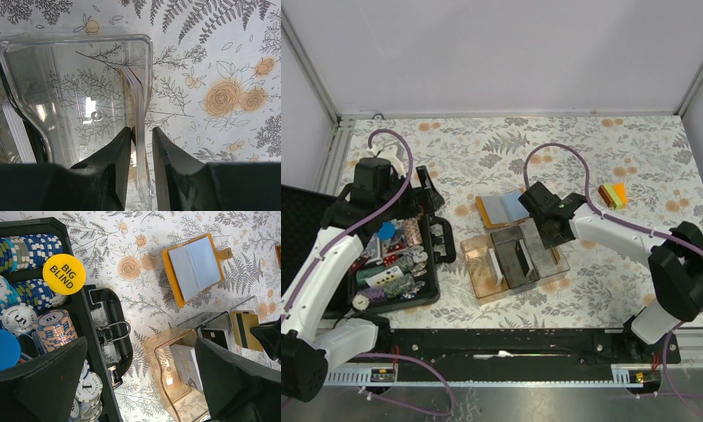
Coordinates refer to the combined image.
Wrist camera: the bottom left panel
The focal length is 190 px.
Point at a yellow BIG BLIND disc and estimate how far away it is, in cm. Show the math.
Pixel: (63, 274)
Opposite edges: (42, 274), (85, 274)
Apparent size = 85 - 42 = 43 px
Actual size ≈ 5.0 cm
Depth = focal length * actual size / apparent size = 190 * 5.0 / 43 = 22.1 cm
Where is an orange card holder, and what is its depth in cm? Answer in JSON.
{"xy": [195, 268], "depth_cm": 37.2}
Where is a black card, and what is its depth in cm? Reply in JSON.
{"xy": [217, 336], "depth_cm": 36.7}
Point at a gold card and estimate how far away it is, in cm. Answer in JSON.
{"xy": [245, 330], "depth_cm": 39.1}
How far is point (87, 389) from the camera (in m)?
0.254
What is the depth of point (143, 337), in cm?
35.0
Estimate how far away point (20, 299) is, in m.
0.215
